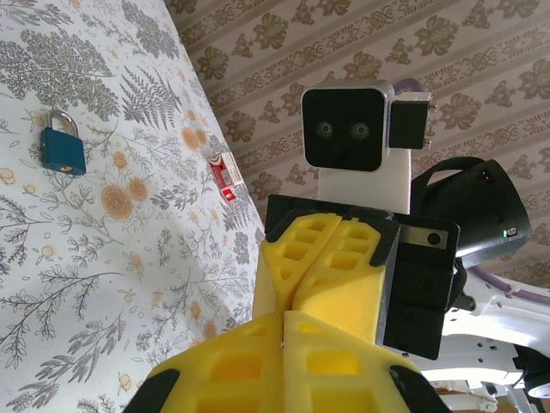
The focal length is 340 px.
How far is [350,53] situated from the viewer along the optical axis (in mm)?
629

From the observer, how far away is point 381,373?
0.061 metres

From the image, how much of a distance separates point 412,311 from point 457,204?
0.298ft

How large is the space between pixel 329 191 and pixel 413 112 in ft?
0.197

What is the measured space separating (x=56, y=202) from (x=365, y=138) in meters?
0.277

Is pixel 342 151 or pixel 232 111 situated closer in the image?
pixel 342 151

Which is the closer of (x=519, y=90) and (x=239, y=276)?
(x=239, y=276)

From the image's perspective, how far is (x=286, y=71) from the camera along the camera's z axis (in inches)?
26.22

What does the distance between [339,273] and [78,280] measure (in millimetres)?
266

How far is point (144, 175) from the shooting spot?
417 mm

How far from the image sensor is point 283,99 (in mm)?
682

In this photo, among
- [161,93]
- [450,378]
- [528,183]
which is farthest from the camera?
[528,183]

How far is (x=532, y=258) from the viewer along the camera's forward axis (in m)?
0.661

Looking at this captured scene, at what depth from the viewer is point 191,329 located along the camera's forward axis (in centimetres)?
40.3

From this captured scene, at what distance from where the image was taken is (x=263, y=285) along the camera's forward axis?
12.3cm

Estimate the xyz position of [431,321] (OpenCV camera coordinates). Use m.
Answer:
(0.074, 0.055, 0.159)

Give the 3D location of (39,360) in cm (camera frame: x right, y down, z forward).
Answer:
(-17.6, 11.2, 24.4)

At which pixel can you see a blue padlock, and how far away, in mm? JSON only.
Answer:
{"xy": [63, 149], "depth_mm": 306}
